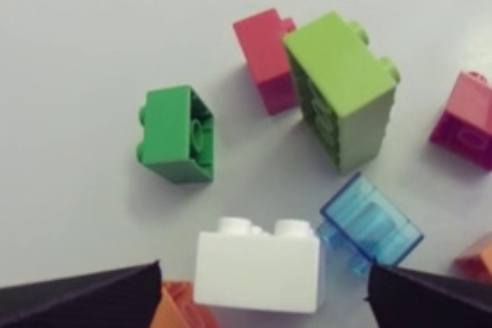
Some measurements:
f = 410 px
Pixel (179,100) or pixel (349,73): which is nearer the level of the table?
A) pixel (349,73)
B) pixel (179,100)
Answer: B) pixel (179,100)
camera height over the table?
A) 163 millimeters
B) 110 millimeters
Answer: A) 163 millimeters
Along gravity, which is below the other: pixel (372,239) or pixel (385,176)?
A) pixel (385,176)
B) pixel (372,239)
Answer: A) pixel (385,176)
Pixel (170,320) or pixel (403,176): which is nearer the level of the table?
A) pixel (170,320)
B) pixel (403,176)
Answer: B) pixel (403,176)
